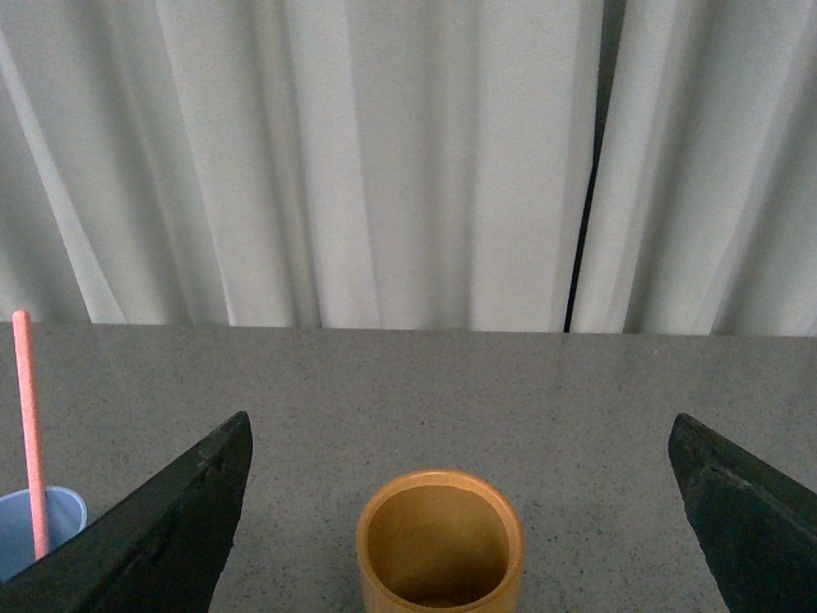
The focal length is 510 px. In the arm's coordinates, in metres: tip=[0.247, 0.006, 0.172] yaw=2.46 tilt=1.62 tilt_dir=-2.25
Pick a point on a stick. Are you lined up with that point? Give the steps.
Stick: at (28, 428)
Where the gripper would land if it went straight down: below the picture
Error right in the picture ≈ -0.233 m
Error up in the picture ≈ 0.148 m
Picture right, in the arm's axes = (cos(yaw), sin(yaw)) = (cos(2.46), sin(2.46)) = (-0.777, 0.630)
Picture up, in the arm's axes = (-sin(yaw), cos(yaw)) = (-0.630, -0.777)
Move = error right × picture right + error up × picture up = -0.233 × (-0.777, 0.630) + 0.148 × (-0.630, -0.777) = (0.088, -0.262) m
New position = tip + move = (0.247, 0.006) + (0.088, -0.262) = (0.335, -0.256) m
Length of the move = √(0.088² + (-0.262)²) = 0.276 m
Lined up (within 0.02 m)? 0.276 ≥ 0.02, so no
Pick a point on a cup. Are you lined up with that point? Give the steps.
Cup: at (28, 529)
Where the gripper would land if it went straight down: below the picture
Error right in the picture ≈ -0.249 m
Error up in the picture ≈ 0.134 m
Picture right, in the arm's axes = (cos(yaw), sin(yaw)) = (cos(2.46), sin(2.46)) = (-0.777, 0.630)
Picture up, in the arm's axes = (-sin(yaw), cos(yaw)) = (-0.630, -0.777)
Move = error right × picture right + error up × picture up = -0.249 × (-0.777, 0.630) + 0.134 × (-0.630, -0.777) = (0.109, -0.261) m
New position = tip + move = (0.247, 0.006) + (0.109, -0.261) = (0.356, -0.255) m
Length of the move = √(0.109² + (-0.261)²) = 0.283 m
Lined up (within 0.02 m)? 0.283 ≥ 0.02, so no
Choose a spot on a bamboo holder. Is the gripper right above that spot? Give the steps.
Bamboo holder: at (441, 543)
Where the gripper would land if it went straight down: below the picture
Error right in the picture ≈ 0.005 m
Error up in the picture ≈ 0.126 m
Picture right, in the arm's axes = (cos(yaw), sin(yaw)) = (cos(2.46), sin(2.46)) = (-0.777, 0.630)
Picture up, in the arm's axes = (-sin(yaw), cos(yaw)) = (-0.630, -0.777)
Move = error right × picture right + error up × picture up = 0.005 × (-0.777, 0.630) + 0.126 × (-0.630, -0.777) = (-0.083, -0.095) m
New position = tip + move = (0.247, 0.006) + (-0.083, -0.095) = (0.164, -0.089) m
Length of the move = √((-0.083)² + (-0.095)²) = 0.126 m
Lined up (within 0.02 m)? 0.126 ≥ 0.02, so no
